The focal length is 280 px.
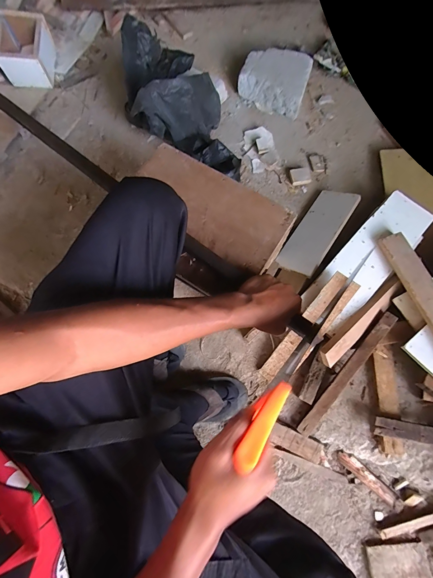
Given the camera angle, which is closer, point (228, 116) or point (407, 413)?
point (407, 413)

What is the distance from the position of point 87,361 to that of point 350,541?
0.698 m

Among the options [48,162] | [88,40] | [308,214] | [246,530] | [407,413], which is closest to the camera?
[246,530]

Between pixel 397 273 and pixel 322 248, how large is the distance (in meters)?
0.174

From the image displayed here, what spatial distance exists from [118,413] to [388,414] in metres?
0.568

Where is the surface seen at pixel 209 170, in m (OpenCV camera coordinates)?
(-0.013, -0.237, 0.563)

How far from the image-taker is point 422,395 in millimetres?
621

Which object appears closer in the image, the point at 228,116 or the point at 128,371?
the point at 128,371

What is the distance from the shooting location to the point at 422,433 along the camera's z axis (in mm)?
576

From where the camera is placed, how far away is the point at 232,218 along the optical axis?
0.530m

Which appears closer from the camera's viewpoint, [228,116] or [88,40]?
[228,116]

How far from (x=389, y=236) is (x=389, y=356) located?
27.8 cm

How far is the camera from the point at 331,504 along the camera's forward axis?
0.615 meters

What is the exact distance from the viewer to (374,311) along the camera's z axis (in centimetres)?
64.3

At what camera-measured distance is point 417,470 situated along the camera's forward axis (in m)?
0.607

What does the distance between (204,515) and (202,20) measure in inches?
53.75

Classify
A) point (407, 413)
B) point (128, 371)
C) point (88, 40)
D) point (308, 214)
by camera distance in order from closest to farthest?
point (128, 371)
point (407, 413)
point (308, 214)
point (88, 40)

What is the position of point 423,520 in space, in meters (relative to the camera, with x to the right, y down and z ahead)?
(0.431, 0.483, 0.588)

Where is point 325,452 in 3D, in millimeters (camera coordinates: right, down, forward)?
(244, 366, 630)

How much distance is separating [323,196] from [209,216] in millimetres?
399

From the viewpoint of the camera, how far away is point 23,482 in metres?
0.275

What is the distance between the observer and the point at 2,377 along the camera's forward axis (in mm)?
209

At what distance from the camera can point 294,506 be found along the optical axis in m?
0.619
